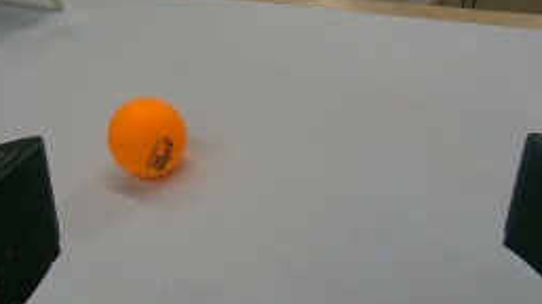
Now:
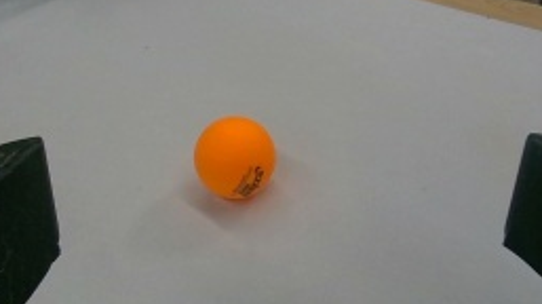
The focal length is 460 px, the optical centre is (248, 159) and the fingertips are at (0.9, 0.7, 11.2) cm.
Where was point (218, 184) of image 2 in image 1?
[130, 160]
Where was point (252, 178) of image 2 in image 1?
[161, 149]
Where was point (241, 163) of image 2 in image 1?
[150, 136]
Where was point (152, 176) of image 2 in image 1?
[73, 170]
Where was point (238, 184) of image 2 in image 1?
[149, 156]
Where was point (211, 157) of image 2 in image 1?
[122, 135]
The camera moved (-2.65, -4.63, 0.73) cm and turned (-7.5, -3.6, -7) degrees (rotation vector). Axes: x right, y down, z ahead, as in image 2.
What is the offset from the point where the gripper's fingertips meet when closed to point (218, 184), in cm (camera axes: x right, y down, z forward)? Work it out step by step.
Match in image 1: (130, 160)
Lens distortion: small
Corrected for the turn = (130, 160) rotated by (7.5, 3.6, 7) degrees = (164, 87)
Shift in y = 87 - 184 = -97 px
Pixels from centre = 87 - 159 = -72 px
Depth = (focal length · move down - pixels from centre · move ahead) / shift = (460 · (-4.63) - (-72) · 0.73) / (-97) = (-2129.8 - (-52.56)) / (-97) = -2077.24 / (-97) = 21.4 cm
Right of the camera = (x - centre x) · depth / focal length = (218 - 248) · 21.4 / 460 = -1.4 cm
Down from the camera = (y - centre y) · depth / focal length = (184 - 159) · 21.4 / 460 = 1.2 cm
From the fingertips = (right, down, depth) - fingertips = (-1.4, 1.2, 21.4) - (0.9, 0.7, 11.2) = (-2.3, 0.5, 10.2) cm
If I closed now, would that point be between the fingertips? no
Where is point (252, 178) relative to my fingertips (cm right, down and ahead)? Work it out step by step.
Match in image 1: (161, 149)
Lens distortion: small
Corrected for the turn = (161, 149) rotated by (7.5, 3.6, 7) degrees = (195, 80)
Shift in y = 80 - 178 = -98 px
Pixels from centre = 80 - 159 = -79 px
Depth = (focal length · move down - pixels from centre · move ahead) / shift = (460 · (-4.63) - (-79) · 0.73) / (-98) = (-2129.8 - (-57.67)) / (-98) = -2072.13 / (-98) = 21.1 cm
Right of the camera = (x - centre x) · depth / focal length = (252 - 248) · 21.1 / 460 = 0.2 cm
Down from the camera = (y - centre y) · depth / focal length = (178 - 159) · 21.1 / 460 = 0.9 cm
From the fingertips = (right, down, depth) - fingertips = (0.2, 0.9, 21.1) - (0.9, 0.7, 11.2) = (-0.7, 0.2, 9.9) cm
If I closed now, would that point be between the fingertips? no
